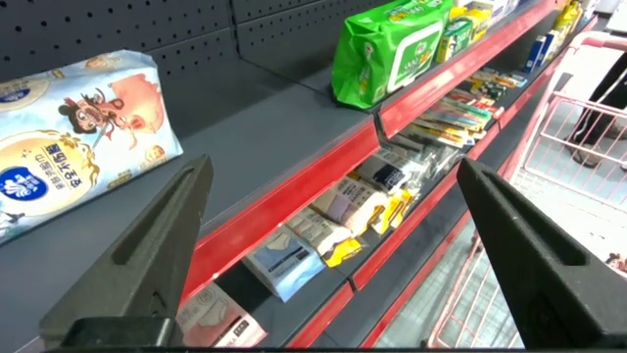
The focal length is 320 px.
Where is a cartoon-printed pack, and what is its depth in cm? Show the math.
Location: (88, 135)
Edges: (52, 70), (91, 197)
Apparent span = √((91 - 52)² + (197 - 70)²) = 133 px
True span ≈ 12.1 cm
Distance = focal length · true span / apparent span = 320 · 12.1 / 133 = 29.1 cm
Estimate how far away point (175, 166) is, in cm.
35.2
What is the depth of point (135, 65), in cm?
30.5
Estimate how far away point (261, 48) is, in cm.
61.0
